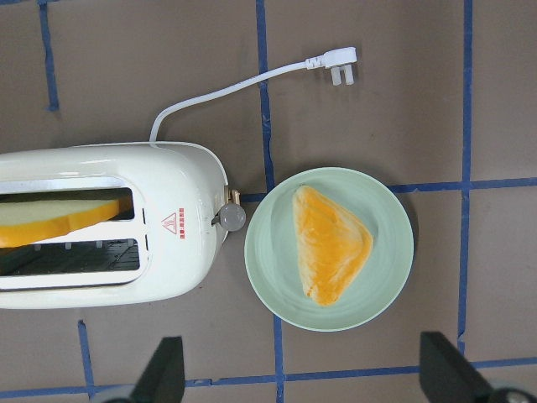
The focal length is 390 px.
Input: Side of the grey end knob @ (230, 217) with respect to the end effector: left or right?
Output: Left.
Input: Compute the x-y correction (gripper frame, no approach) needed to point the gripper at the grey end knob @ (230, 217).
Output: Left by 47 millimeters, then up by 28 millimeters.
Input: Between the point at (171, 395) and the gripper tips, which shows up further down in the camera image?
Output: The point at (171, 395).
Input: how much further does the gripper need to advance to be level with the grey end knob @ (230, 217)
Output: Roughly 179 millimeters.
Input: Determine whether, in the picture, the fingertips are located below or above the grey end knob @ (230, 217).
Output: Below.
